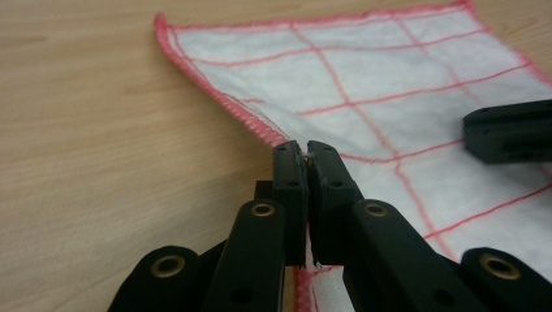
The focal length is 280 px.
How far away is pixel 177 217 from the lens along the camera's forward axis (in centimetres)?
12.5

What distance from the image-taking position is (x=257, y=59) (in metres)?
0.187

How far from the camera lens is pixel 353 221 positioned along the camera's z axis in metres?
0.070

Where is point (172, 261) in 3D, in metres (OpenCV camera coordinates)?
(-0.022, 0.023, 0.060)

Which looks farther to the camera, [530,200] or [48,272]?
[530,200]

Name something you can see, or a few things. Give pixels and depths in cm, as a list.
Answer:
- cloth [391,83]: 19.5 cm

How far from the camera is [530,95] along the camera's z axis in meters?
0.214

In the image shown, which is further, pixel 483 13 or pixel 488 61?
pixel 483 13

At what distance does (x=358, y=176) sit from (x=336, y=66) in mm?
86

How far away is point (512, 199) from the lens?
6.27 inches

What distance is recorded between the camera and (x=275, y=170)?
0.287 feet

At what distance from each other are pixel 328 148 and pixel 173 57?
121mm

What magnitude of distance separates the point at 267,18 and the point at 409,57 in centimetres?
11.2

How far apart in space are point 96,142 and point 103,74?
47 millimetres

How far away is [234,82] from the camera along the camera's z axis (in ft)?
0.565

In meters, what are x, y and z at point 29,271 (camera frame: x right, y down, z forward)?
(-0.093, 0.043, 0.105)

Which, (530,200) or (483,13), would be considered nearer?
(530,200)

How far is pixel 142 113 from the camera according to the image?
0.492 ft
